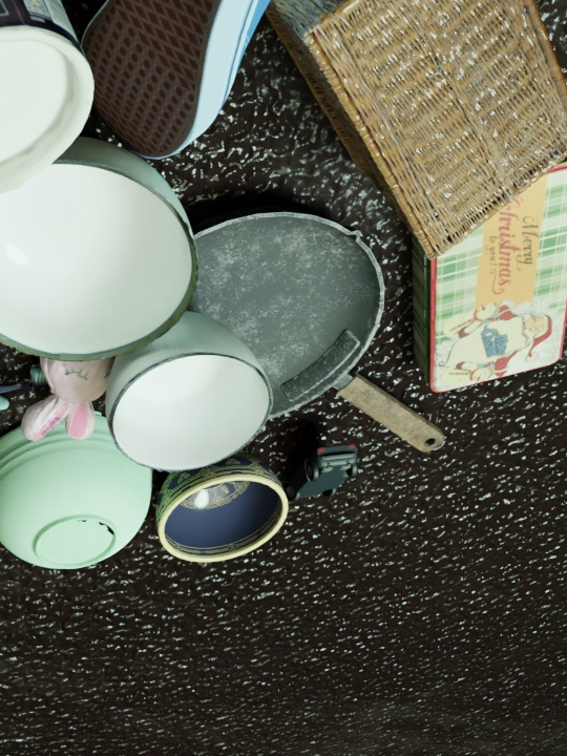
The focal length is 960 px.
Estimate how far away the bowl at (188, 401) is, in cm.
67.7
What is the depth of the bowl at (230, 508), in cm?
83.2
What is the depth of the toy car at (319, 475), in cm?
85.0
